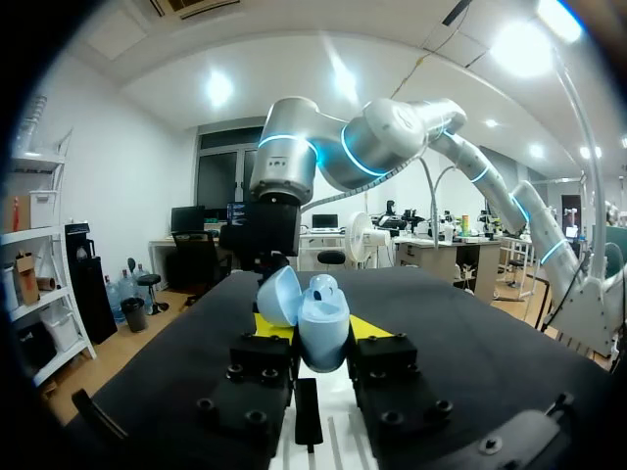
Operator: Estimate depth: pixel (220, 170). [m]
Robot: 2.72 m.
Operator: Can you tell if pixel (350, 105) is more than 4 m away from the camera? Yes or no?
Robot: No.
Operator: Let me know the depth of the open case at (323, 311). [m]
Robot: 0.09 m.
